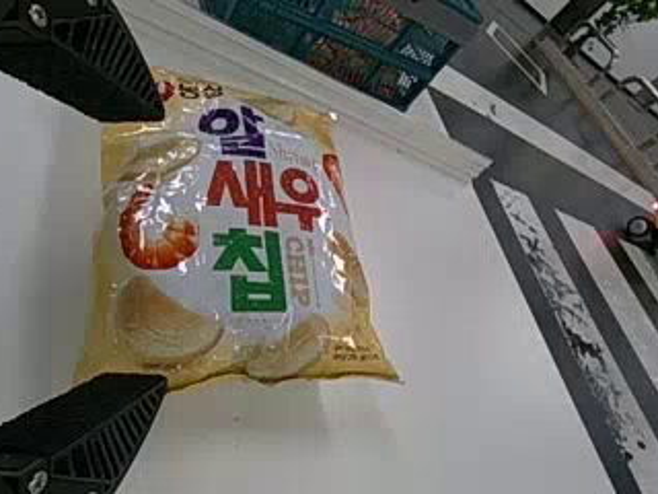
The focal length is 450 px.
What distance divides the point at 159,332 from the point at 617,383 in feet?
8.554

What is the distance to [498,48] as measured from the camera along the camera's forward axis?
5293 millimetres

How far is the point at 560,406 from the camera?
0.459 m

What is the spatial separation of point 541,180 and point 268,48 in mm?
3425

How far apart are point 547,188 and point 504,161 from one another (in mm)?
484

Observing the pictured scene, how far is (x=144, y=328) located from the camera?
8.58 inches

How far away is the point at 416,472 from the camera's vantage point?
0.314 meters

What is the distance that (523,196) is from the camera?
9.730 feet

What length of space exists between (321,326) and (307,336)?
0.011 m

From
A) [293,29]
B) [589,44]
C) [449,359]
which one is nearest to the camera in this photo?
[449,359]

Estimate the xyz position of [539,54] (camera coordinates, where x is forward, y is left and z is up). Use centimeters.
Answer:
(677.1, -322.4, 294.5)

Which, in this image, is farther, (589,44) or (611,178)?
(589,44)

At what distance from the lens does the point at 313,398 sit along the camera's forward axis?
0.301m

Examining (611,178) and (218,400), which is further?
(611,178)

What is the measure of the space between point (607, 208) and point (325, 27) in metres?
4.346

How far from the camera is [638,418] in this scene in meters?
2.152

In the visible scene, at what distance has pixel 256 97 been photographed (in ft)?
1.095

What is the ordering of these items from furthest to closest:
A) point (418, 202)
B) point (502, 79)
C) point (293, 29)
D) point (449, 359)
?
point (502, 79), point (418, 202), point (293, 29), point (449, 359)

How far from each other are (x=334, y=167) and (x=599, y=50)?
31.368ft

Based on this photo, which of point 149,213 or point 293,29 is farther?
point 293,29

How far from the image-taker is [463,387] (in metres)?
0.392

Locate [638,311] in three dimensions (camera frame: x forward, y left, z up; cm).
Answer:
(298.9, -208.9, -43.9)

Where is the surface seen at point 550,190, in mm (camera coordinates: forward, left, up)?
(3368, -1675, 428)
